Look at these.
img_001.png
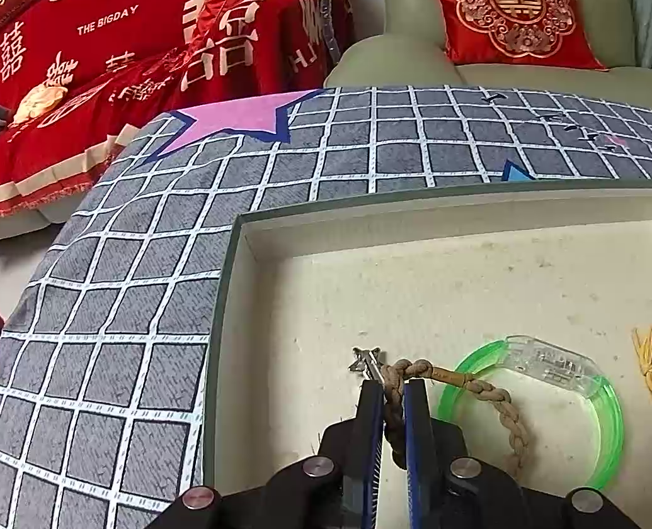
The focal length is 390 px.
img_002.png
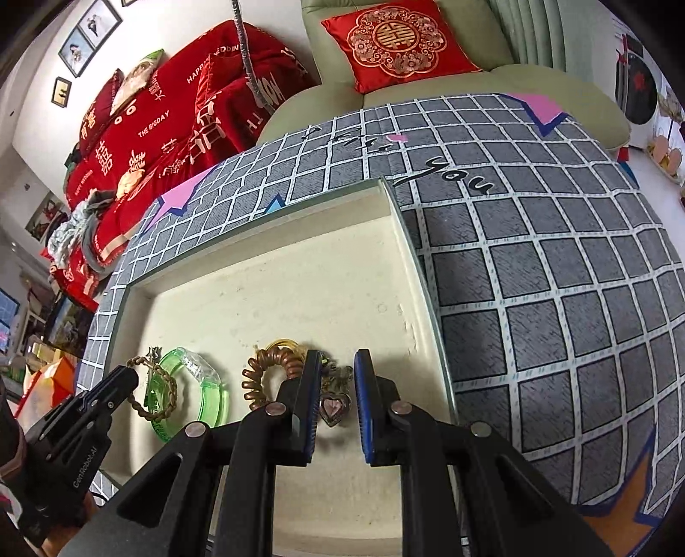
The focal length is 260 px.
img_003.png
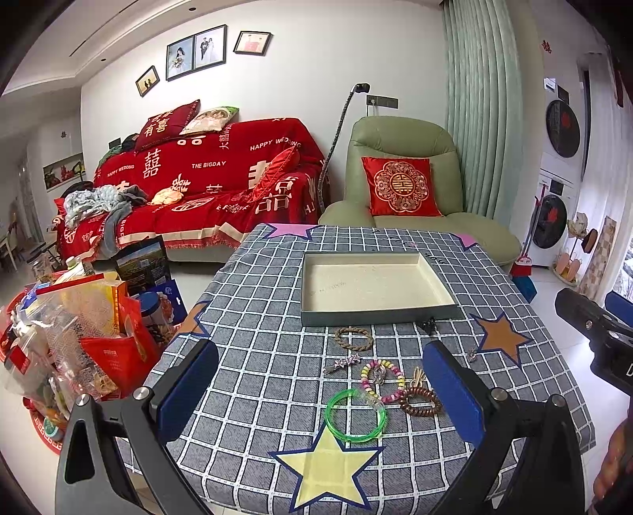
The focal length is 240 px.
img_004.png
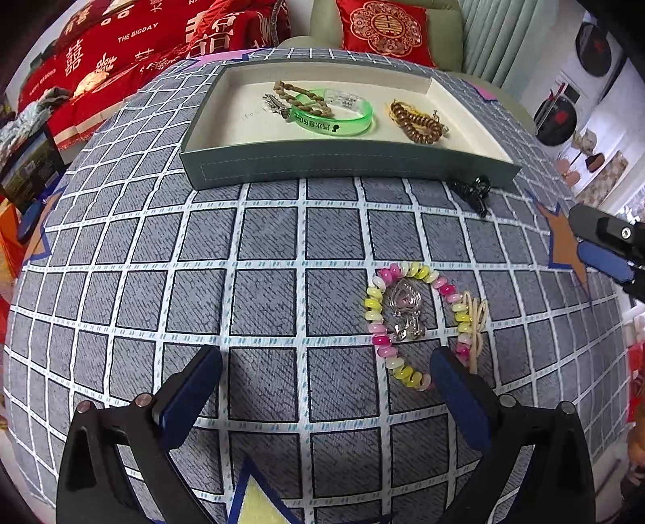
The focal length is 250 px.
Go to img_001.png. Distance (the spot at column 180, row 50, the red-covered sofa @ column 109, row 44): 18.1 in.
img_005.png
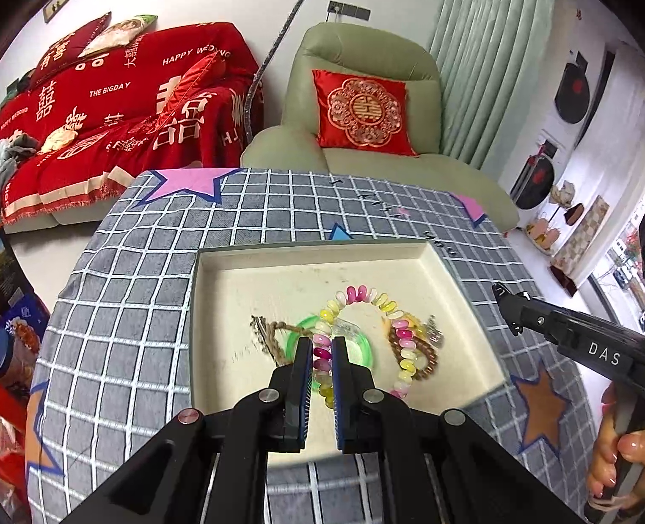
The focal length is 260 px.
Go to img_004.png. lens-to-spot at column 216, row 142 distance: 6.8 in.
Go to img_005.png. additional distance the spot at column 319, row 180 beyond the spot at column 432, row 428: 15.9 in.
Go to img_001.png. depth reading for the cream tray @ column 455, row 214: 7.8 in.
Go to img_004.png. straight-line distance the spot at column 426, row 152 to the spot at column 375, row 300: 4.4 in.
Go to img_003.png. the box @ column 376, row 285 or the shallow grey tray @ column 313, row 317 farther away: The box.
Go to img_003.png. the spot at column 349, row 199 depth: 55.3 in.
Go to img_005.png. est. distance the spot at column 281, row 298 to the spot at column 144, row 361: 6.0 in.
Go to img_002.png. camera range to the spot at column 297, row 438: 2.6 in.
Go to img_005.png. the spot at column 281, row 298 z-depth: 10.4 in.
